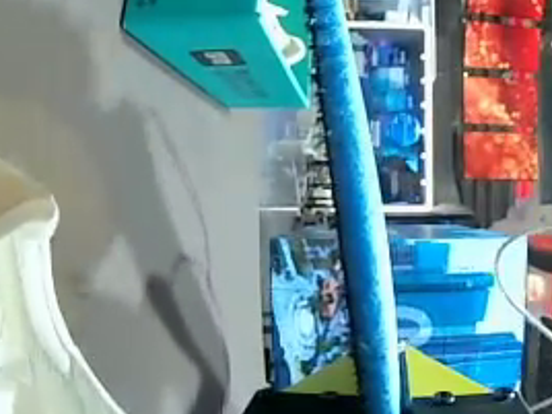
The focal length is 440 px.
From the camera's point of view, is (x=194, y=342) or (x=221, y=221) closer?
(x=194, y=342)

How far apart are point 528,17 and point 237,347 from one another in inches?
298.48

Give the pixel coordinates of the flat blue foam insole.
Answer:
(347, 112)

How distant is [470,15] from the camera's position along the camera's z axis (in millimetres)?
6224

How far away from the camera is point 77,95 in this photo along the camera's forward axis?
0.333 metres

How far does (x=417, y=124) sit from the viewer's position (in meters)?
6.690

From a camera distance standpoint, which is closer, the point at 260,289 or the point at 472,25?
the point at 260,289

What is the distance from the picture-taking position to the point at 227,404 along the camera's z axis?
27.64 inches

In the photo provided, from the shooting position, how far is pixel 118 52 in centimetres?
38.6

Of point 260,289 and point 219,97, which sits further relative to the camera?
point 260,289

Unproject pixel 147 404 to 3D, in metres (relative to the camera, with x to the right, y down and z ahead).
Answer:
(-0.154, 0.211, 0.433)

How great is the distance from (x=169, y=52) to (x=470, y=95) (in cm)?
701.8

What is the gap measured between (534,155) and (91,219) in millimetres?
7481

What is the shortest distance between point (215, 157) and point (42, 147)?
40.9cm

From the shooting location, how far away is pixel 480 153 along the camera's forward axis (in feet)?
21.503

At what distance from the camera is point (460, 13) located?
628.2 centimetres

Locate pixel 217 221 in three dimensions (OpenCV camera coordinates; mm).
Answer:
(-96, 23, 706)

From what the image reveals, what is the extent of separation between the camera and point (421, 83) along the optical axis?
6.593 m
